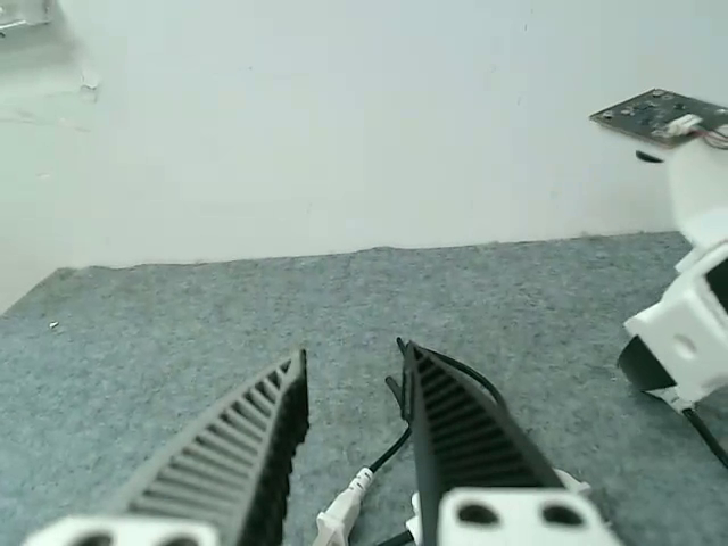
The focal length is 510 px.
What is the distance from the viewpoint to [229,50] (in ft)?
1.372

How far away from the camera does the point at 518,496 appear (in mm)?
78

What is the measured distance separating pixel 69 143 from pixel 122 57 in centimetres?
10.9

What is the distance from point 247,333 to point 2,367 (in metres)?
0.207

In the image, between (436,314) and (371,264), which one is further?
(371,264)

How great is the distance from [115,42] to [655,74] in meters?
0.426

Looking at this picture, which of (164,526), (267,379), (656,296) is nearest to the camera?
(164,526)

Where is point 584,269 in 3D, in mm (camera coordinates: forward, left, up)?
(414, -177, 5)

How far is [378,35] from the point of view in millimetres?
397

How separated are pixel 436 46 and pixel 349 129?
96 millimetres

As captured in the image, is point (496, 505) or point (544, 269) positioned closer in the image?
point (496, 505)

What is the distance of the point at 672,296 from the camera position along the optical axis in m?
0.205

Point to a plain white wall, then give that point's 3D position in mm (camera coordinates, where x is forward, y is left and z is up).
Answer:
(341, 138), at (448, 19, 119)

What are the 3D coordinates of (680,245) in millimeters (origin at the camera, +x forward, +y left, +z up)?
(418, -256, 24)

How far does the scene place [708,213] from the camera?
7.77 inches

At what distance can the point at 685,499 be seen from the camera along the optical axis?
0.783ft

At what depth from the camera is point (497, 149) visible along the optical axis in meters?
0.434

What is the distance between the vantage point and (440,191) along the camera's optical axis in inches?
18.22
